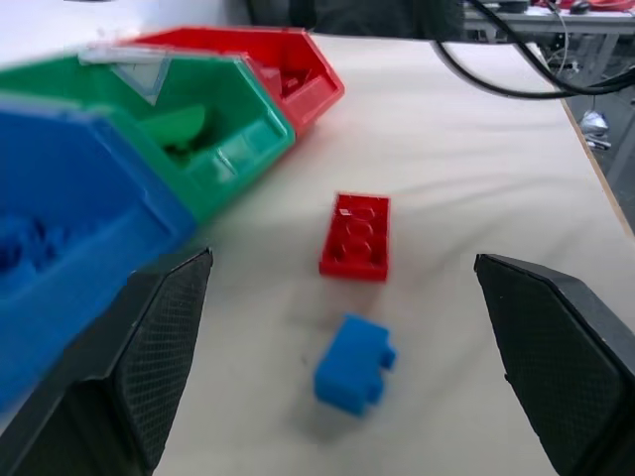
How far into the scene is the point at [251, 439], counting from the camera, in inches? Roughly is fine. I'd say 5 inches.
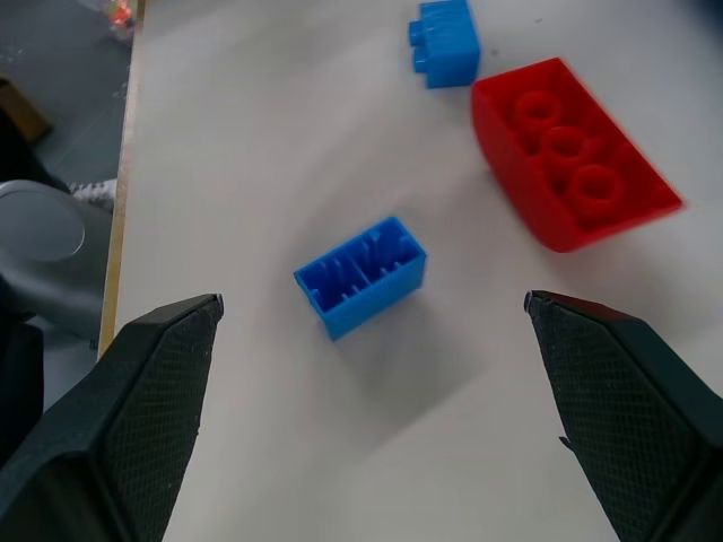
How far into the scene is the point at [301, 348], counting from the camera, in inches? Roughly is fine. I'd say 6 inches.
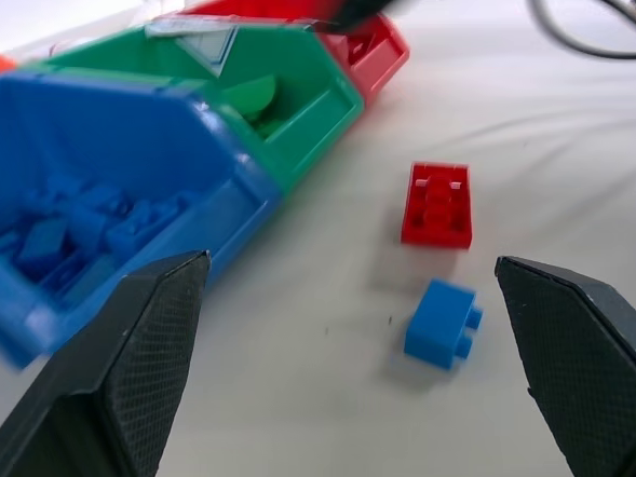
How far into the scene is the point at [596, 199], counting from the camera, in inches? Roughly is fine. I'd say 9 inches.
